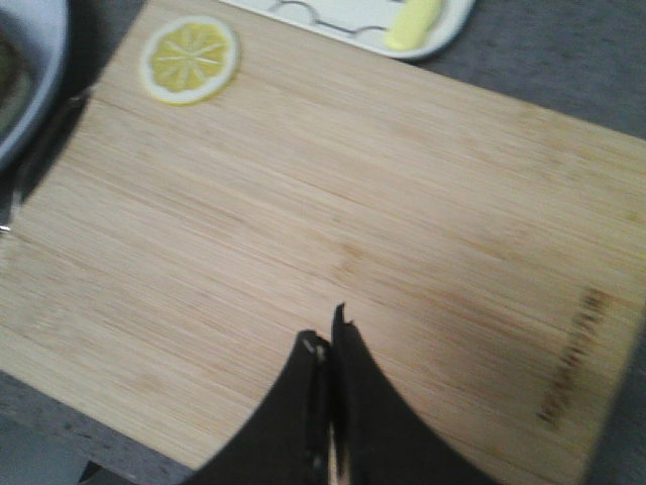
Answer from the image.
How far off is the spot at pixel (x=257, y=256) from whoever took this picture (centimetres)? It's about 26.6 centimetres away.
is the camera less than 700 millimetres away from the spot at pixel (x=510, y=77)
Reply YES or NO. YES
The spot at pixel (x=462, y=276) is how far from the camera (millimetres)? It's about 251 millimetres away.
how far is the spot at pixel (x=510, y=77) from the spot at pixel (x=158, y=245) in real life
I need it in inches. 8.7 inches
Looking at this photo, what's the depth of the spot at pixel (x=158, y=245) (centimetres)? It's 27.3 centimetres away.
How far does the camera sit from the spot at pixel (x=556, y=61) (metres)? Looks like 0.291 metres.
